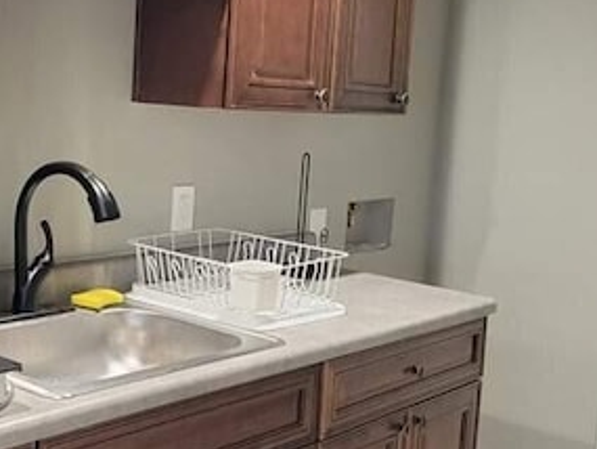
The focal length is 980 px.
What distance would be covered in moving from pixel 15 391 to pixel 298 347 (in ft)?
2.08

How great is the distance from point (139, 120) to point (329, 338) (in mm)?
742

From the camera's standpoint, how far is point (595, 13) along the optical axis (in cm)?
318

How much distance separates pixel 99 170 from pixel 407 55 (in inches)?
36.9

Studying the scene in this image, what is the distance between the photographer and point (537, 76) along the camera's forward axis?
3.33m

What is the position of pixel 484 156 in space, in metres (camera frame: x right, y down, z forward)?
(0.64, -0.24, 3.47)

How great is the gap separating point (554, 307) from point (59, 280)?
182 centimetres

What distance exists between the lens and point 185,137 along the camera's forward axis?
8.36 feet

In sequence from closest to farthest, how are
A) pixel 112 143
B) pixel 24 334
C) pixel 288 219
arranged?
1. pixel 24 334
2. pixel 112 143
3. pixel 288 219

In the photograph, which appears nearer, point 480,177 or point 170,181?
point 170,181

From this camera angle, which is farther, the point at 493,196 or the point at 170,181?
the point at 493,196

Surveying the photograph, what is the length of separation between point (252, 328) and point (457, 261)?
159cm

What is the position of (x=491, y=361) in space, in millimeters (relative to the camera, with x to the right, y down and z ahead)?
(672, 482, 3529)

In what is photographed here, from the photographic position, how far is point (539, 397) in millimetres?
3434

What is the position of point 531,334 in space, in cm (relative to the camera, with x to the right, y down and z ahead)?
(79, 37, 343)

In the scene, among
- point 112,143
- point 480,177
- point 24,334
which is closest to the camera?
point 24,334

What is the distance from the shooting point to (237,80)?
2.21 meters

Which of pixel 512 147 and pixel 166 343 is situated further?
pixel 512 147

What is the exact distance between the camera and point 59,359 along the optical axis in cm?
206

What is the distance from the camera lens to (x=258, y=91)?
227cm

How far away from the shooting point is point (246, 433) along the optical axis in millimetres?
1925

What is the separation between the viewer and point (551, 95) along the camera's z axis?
3.30 m

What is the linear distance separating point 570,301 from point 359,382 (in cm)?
136
